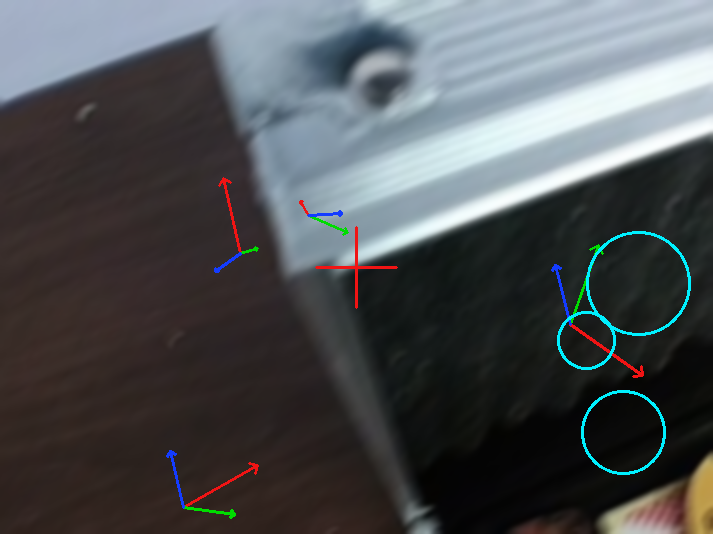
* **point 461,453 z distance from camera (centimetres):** 26
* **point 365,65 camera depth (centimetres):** 8
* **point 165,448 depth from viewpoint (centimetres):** 33
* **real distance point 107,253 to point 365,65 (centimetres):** 33
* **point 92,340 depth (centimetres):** 36
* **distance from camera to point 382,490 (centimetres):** 30
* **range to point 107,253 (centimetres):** 38
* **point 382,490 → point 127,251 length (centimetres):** 17
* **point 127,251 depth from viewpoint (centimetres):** 38
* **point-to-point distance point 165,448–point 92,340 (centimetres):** 7
